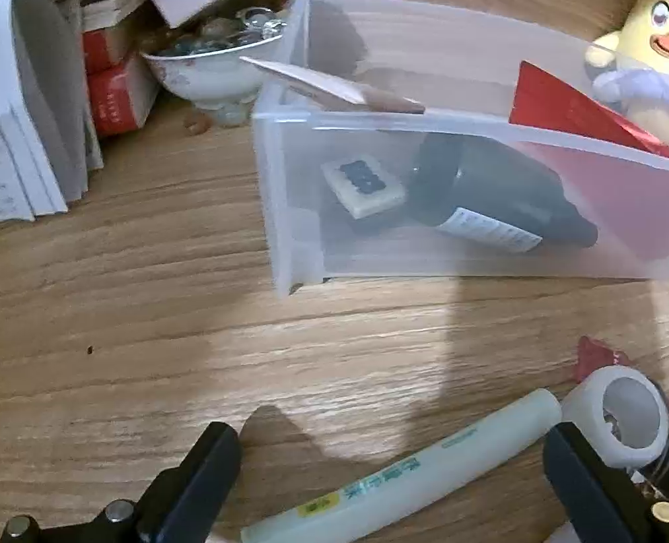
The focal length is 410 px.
what is distance of the spot at pixel [527, 66] to the camera
Reply in plain English. Around 20.0 centimetres.
Tell me which of the spot at pixel [122, 243] and the spot at pixel [282, 392] is more distant from the lens. Reply in plain English. Farther: the spot at pixel [122, 243]
Estimate the camera's range to the spot at pixel [434, 431]. Reply in plain English. Somewhere near 12.3 centimetres.
what is distance of the spot at pixel [212, 68] to the camera
Reply in plain English. 20.6 centimetres or so.
Camera distance of the spot at pixel [186, 253]? Reply in plain English. 17.3 centimetres, roughly.
What's the depth of the spot at pixel [588, 419] in this frame? Reply in plain English. Estimated at 10.1 centimetres.
